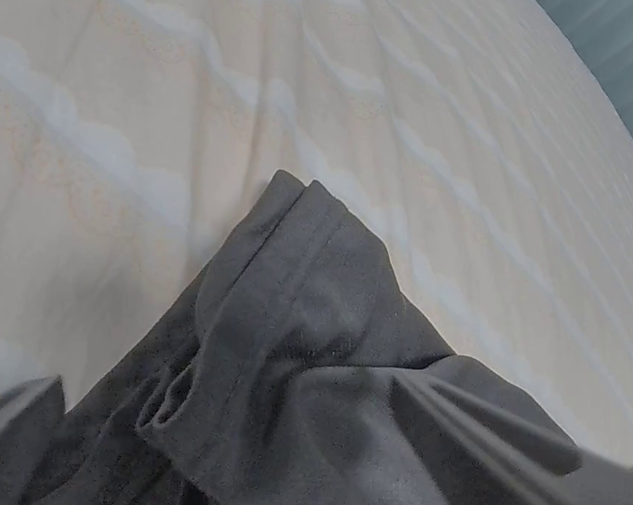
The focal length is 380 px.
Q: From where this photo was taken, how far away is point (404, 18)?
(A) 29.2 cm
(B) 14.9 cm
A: A
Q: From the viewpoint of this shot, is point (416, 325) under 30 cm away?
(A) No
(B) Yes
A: B
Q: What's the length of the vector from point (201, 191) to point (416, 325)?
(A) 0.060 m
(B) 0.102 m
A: B
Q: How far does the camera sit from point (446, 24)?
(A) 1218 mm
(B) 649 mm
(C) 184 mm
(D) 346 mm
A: D
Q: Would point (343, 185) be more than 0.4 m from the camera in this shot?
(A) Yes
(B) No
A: B
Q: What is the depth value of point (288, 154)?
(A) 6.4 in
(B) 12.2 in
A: A
